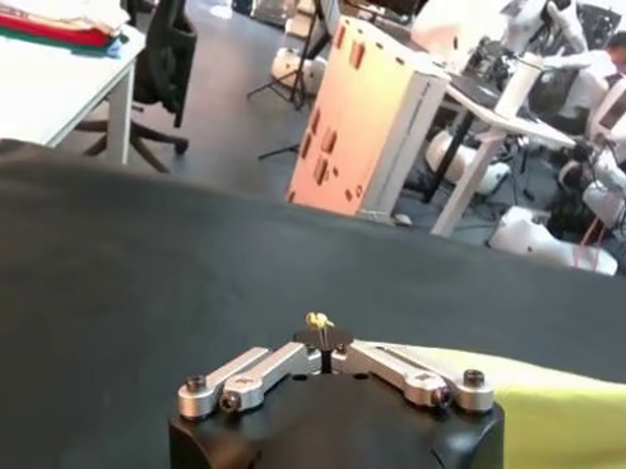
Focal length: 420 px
From the camera's viewpoint, the farther of pixel 36,273 and pixel 422,189 is pixel 422,189.
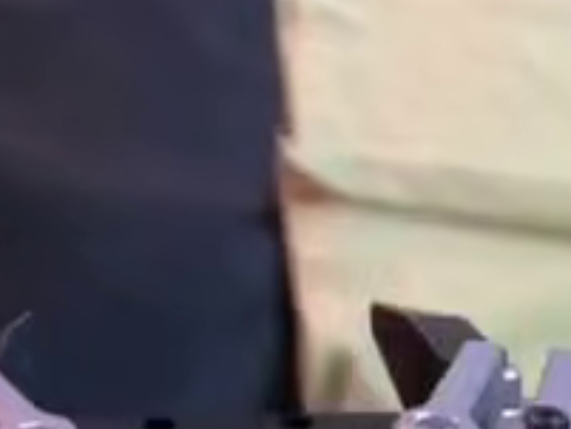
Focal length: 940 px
From the camera's viewpoint, the farther of pixel 237,9 and pixel 259,333 is pixel 237,9.
